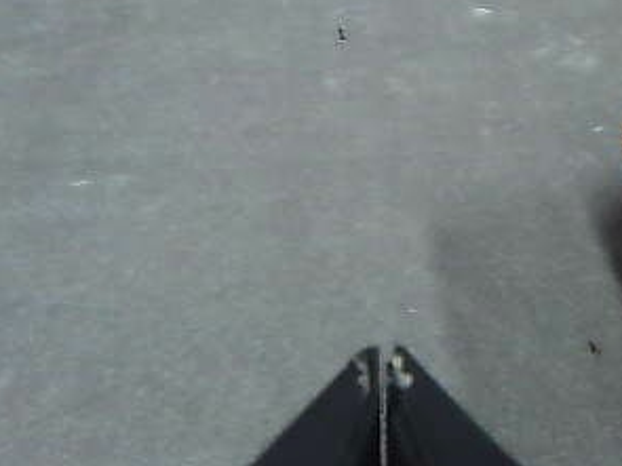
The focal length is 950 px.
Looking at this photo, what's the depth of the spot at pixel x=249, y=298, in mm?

Around 336 mm

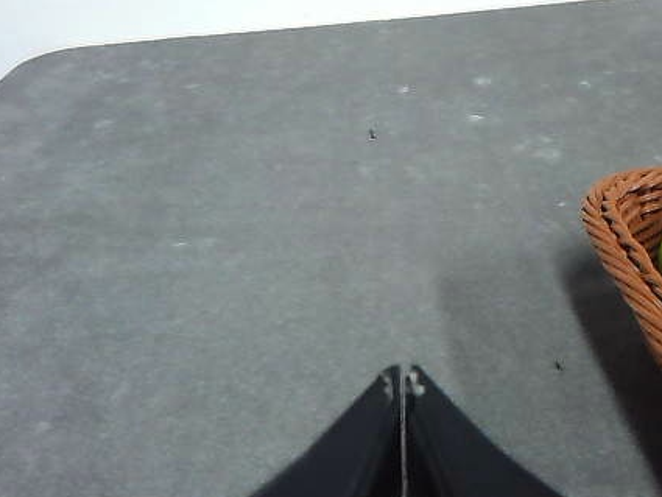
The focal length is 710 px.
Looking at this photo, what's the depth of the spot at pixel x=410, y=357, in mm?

Around 311 mm

